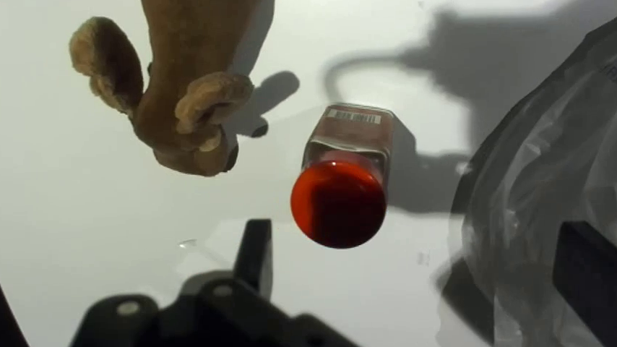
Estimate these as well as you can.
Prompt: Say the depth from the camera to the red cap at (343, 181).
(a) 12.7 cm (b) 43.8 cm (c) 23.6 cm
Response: (c)

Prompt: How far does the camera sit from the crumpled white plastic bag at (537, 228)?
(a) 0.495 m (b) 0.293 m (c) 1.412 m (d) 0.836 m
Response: (b)

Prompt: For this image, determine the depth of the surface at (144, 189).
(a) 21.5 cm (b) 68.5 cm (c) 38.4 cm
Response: (c)

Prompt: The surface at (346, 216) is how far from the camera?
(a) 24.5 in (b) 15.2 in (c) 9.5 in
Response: (c)

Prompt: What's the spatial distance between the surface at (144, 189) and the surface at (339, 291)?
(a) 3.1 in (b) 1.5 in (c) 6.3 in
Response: (c)

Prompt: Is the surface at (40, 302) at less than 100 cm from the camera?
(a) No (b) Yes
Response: (b)

